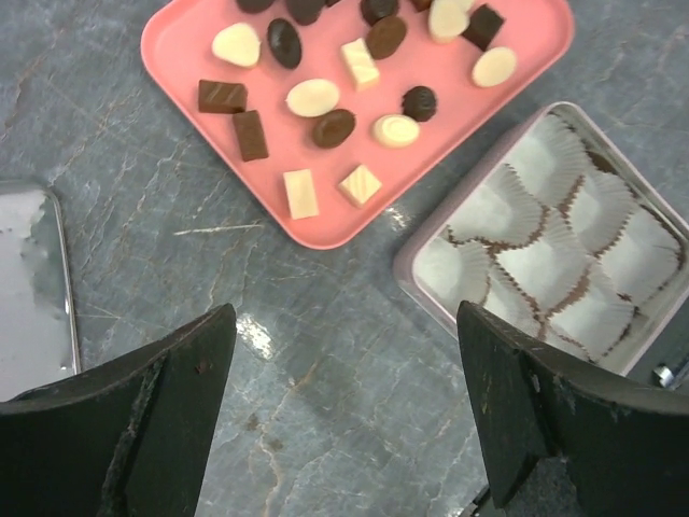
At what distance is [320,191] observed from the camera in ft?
1.103

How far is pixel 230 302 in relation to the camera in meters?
0.330

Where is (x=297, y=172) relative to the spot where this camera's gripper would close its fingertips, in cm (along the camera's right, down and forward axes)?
(-3.8, -8.4, 17.0)

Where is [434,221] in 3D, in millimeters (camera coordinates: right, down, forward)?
(64, -30, 322)

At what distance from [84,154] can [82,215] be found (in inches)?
1.82

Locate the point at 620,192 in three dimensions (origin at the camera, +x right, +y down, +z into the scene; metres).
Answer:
(0.219, -0.055, 0.339)

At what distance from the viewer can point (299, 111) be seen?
0.320 metres

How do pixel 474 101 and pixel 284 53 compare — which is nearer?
pixel 284 53

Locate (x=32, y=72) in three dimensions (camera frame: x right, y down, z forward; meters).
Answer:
(-0.235, -0.139, 0.309)

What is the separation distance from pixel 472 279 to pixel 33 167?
34.1 centimetres

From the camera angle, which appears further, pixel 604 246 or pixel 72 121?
pixel 604 246

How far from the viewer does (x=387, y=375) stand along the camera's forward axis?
34.8 centimetres

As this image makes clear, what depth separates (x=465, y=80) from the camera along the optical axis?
35.3 cm

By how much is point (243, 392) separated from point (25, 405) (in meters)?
0.283

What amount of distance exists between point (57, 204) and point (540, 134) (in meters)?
0.381

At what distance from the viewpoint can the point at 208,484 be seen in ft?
1.077

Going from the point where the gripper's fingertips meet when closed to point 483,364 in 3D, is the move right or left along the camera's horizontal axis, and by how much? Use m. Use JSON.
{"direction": "right", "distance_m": 0.040}

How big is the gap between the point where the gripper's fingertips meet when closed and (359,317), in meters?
0.198

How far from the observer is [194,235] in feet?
1.069

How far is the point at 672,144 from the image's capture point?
38.6 centimetres

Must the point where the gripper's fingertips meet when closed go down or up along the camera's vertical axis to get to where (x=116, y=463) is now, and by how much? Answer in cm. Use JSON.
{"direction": "down", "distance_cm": 1.7}

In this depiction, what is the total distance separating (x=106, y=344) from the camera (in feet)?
1.040

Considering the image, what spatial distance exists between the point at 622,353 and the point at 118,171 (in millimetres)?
418

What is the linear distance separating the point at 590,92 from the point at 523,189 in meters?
0.128

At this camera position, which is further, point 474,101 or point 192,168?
point 474,101
